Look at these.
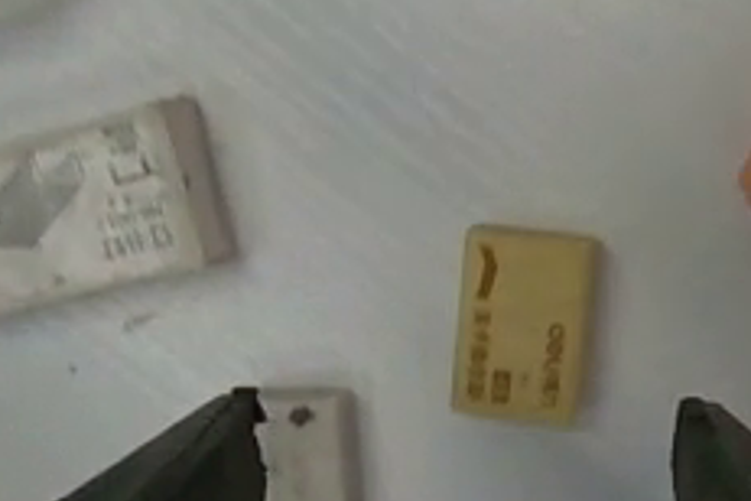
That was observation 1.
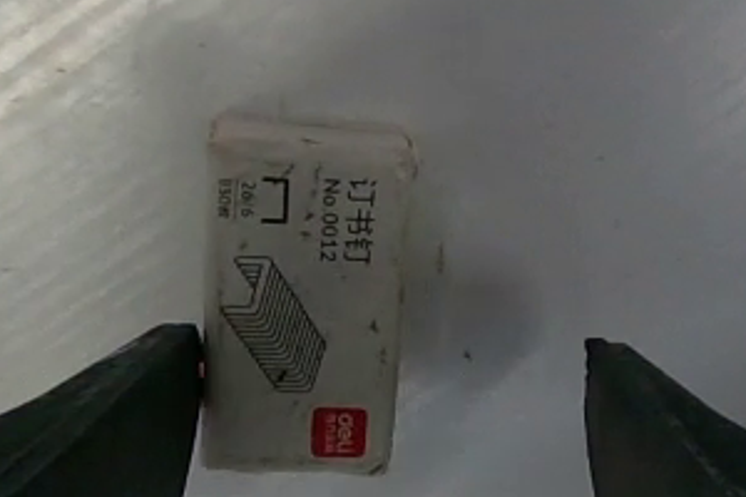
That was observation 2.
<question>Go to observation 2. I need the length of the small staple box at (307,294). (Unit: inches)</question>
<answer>2.1 in end to end.</answer>
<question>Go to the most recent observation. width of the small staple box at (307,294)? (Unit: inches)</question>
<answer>About 1.1 in across.</answer>
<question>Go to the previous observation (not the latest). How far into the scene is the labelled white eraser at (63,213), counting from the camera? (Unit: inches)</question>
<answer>Depth: 8.7 in.</answer>
